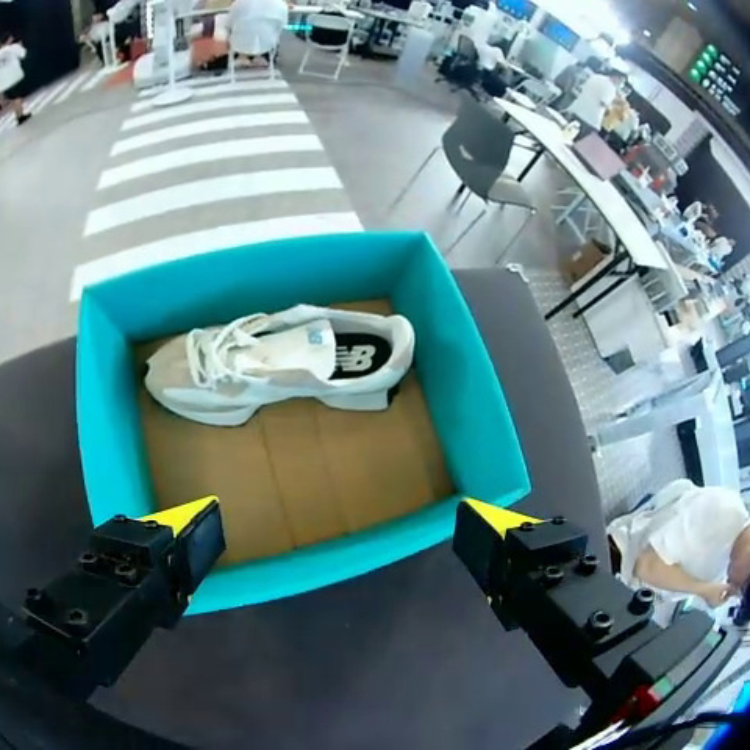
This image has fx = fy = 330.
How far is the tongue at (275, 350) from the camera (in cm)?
31.7
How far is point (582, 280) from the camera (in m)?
1.66
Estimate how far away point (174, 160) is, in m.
1.48
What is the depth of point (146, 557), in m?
0.06
